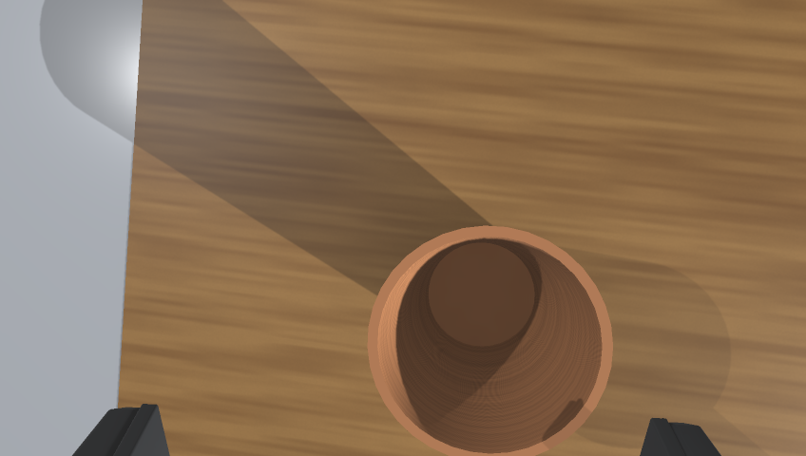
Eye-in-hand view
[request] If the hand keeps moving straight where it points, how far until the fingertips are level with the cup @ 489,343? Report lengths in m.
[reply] Roughly 0.131 m.
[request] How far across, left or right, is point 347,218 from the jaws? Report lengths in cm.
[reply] Estimate: 2.6 cm left.
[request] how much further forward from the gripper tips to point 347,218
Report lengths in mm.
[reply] Around 159 mm to go.
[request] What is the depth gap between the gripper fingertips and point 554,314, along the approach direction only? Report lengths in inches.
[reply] 4.4 in more.
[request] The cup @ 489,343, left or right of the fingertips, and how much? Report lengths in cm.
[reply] From here, 3.3 cm right.
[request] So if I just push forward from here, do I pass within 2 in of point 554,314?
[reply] no
